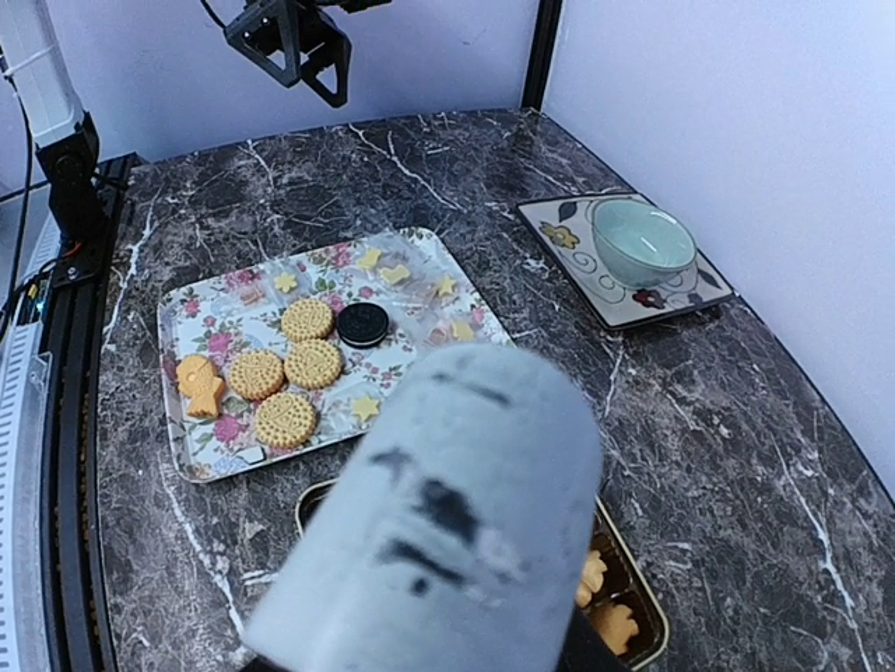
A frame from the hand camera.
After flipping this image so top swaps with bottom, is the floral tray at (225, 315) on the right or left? left
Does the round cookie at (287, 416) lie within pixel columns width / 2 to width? no
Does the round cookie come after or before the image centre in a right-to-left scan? after
